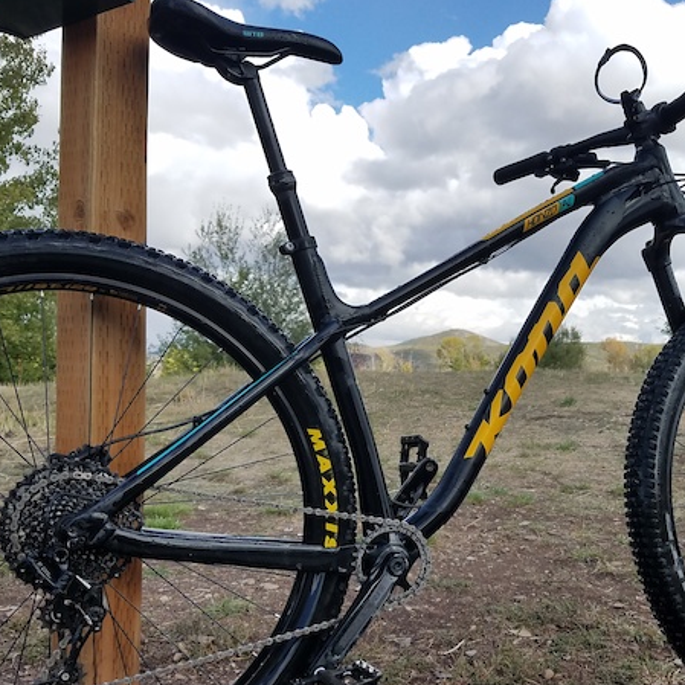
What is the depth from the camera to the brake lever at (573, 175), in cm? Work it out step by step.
Edge pixels: (549, 191), (611, 161)
True span across the view: about 12.9 cm
Span in the image = sqrt((611 - 549)^2 + (191 - 161)^2) = 69 px
Focal length: about 920 px
Distance from the camera = focal length * true span / span in the image = 920 * 12.9 / 69 = 172.0 cm
